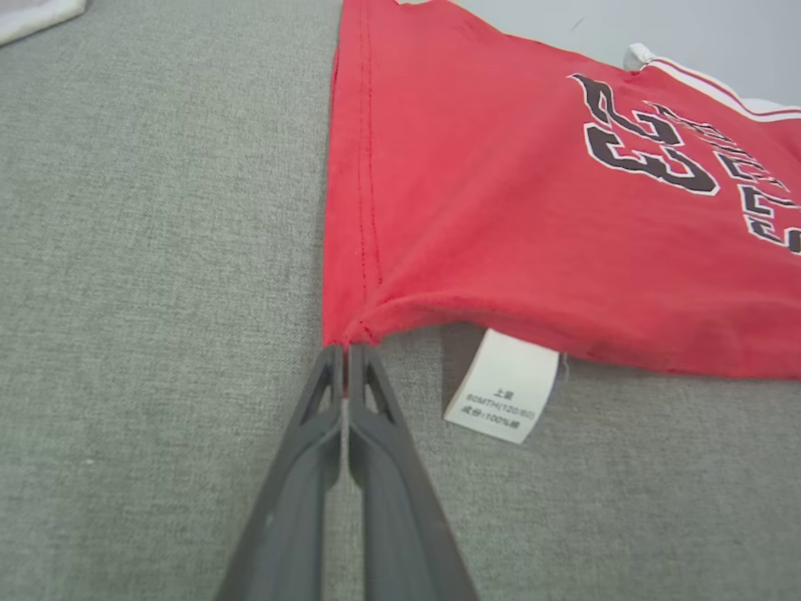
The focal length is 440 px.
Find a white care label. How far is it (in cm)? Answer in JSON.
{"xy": [505, 384], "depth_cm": 12.2}
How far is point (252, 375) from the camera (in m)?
0.12
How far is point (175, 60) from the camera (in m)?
0.20
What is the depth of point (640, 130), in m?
0.24
